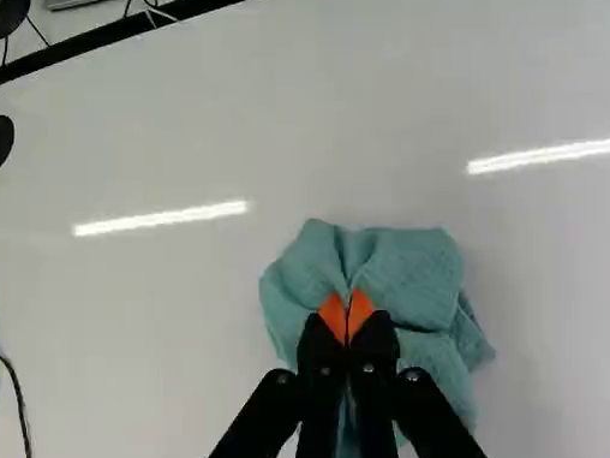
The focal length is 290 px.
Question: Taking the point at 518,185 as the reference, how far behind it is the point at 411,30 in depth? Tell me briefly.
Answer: About 6.7cm further away.

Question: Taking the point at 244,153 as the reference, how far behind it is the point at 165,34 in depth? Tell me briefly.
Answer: About 7.3cm further away.

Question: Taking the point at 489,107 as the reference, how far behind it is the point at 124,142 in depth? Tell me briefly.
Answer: About 11.7cm further away.

